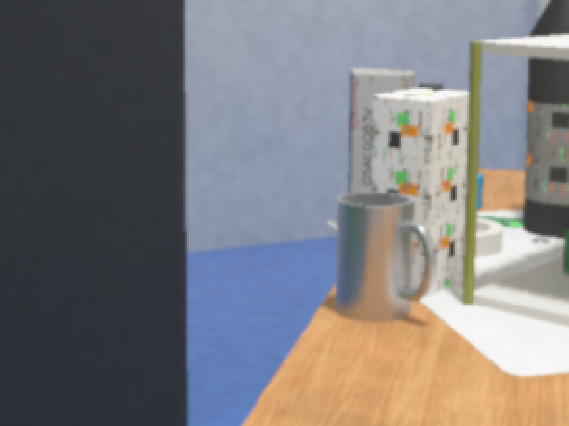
**Question:** I'd like the distance from the camera to the box seen at (x=425, y=170). Give it in metres. Return JSON.
**Answer:** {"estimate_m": 1.038}

**Question:** What is the distance between the camera and the mug seen at (x=379, y=257), in metres? Return JSON.
**Answer:** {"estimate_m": 0.980}

**Question:** closest to cam between the surface at (x=4, y=203) and the surface at (x=458, y=213)? Return JSON.
**Answer:** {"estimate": "surface at (x=458, y=213)"}

**Question:** Give me the range from the camera to the surface at (x=463, y=155). Give it in metres. Return JSON.
**Answer:** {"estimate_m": 1.091}

